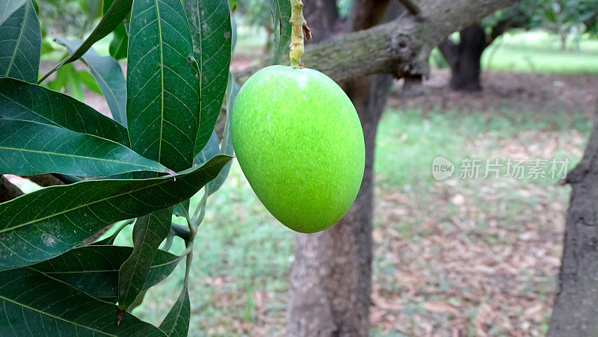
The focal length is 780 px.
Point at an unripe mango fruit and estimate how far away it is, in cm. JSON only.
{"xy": [299, 145], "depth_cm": 47.6}
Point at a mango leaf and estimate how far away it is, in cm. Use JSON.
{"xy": [102, 269], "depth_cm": 49.2}
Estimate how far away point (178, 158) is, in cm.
47.1
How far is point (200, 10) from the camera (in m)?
0.477
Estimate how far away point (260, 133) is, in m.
0.478
